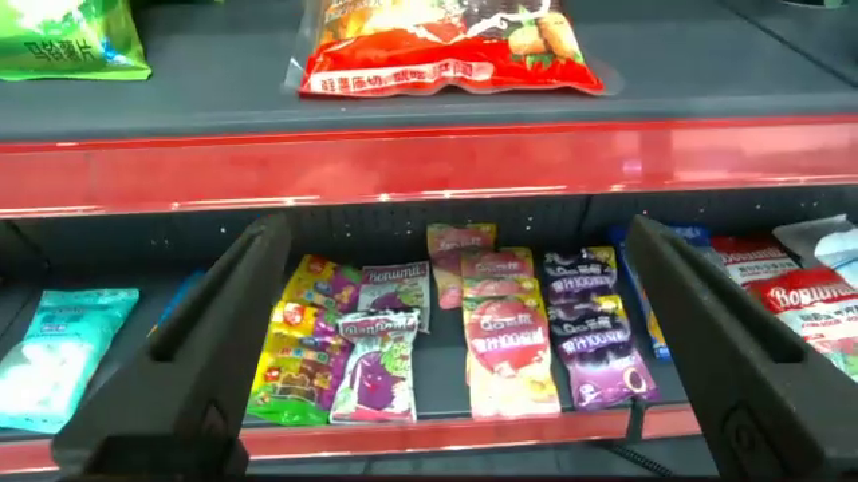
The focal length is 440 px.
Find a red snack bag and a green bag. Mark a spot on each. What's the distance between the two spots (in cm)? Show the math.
Red snack bag: at (397, 46), depth ≈ 24.6 cm
Green bag: at (70, 39), depth ≈ 26.5 cm
Gap in the image plane ≈ 19.8 cm
Depth gap = 26.5 − 24.6 = 1.9 cm
Total distance = √(gap in the image plane² + depth gap²) = √(19.8² + 1.9²) = 19.9 cm
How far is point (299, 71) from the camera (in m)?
0.26
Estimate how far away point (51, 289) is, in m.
0.63
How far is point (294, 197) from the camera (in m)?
0.25
